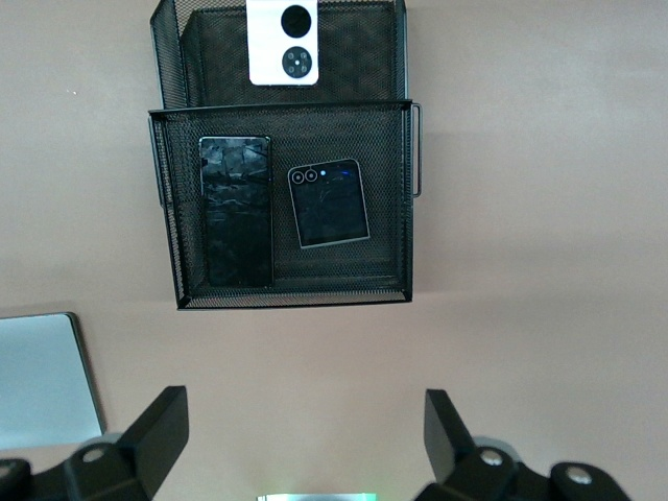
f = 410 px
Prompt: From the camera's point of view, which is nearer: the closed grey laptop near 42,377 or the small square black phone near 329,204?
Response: The small square black phone.

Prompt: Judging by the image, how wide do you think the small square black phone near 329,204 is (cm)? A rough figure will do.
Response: Roughly 7 cm.

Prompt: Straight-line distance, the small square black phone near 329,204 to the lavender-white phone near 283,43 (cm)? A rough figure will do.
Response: Roughly 18 cm.

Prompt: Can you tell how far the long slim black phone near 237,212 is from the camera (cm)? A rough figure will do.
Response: Roughly 41 cm.

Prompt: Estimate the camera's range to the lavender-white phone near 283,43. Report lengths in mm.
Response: Roughly 419 mm.

